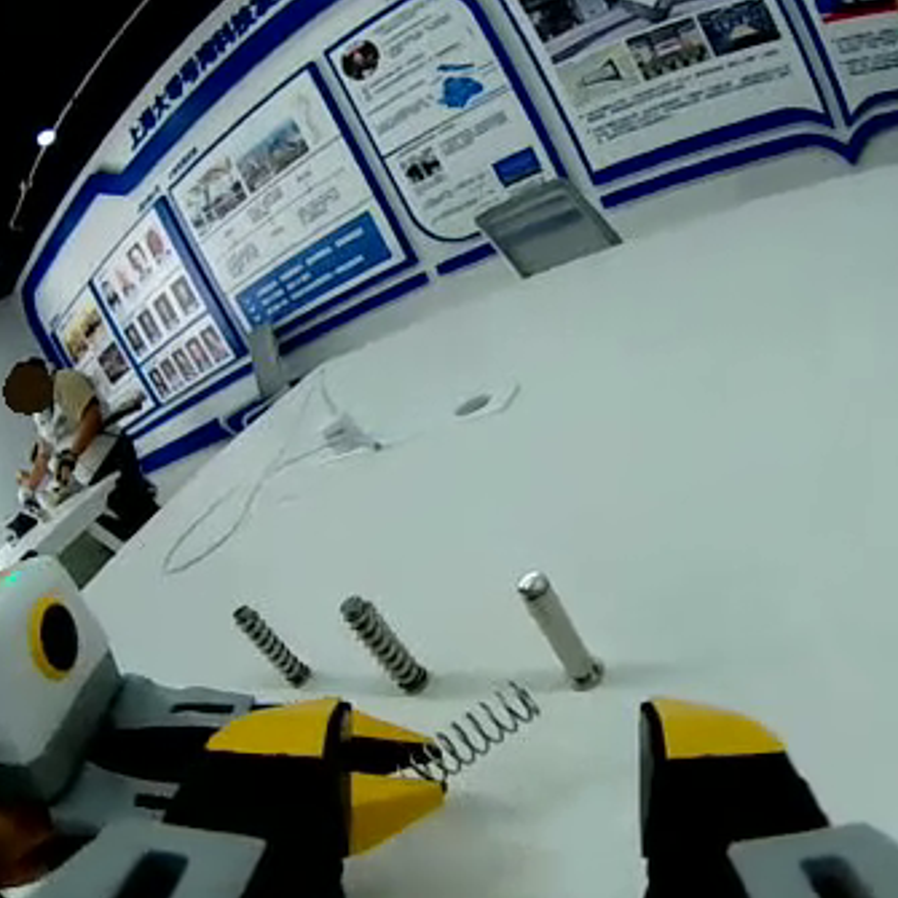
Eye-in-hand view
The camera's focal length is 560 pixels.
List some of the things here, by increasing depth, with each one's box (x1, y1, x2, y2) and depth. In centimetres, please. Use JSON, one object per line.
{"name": "metal pin", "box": [517, 571, 603, 689], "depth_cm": 19.6}
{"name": "grey laptop", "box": [474, 180, 622, 279], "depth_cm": 154.4}
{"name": "information poster board", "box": [169, 67, 410, 327], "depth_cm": 244.0}
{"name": "information poster board", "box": [94, 204, 239, 405], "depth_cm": 305.8}
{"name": "information poster board", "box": [51, 290, 147, 413], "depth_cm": 342.6}

